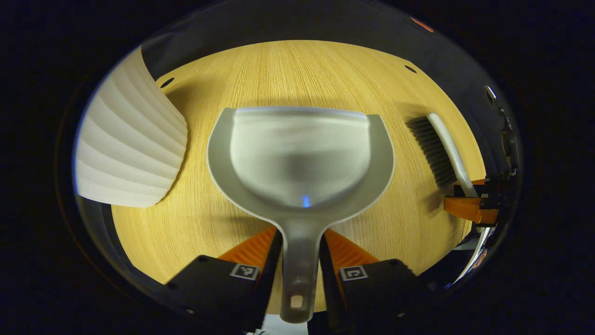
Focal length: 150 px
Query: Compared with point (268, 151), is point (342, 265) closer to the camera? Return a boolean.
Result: True
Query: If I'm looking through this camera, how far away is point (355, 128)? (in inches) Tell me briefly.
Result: About 6.4 inches.
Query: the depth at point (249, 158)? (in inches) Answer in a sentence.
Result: Point (249, 158) sits about 6.2 inches away.
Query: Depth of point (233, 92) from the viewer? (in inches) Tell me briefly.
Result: Somewhere near 8.2 inches.
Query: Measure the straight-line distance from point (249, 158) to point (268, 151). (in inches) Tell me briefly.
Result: Somewhere around 0.9 inches.
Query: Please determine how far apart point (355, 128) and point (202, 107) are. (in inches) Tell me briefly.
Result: Close to 9.9 inches.
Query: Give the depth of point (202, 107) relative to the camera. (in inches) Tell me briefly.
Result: 8.0 inches from the camera.
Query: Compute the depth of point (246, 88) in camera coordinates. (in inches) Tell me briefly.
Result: Depth: 8.3 inches.
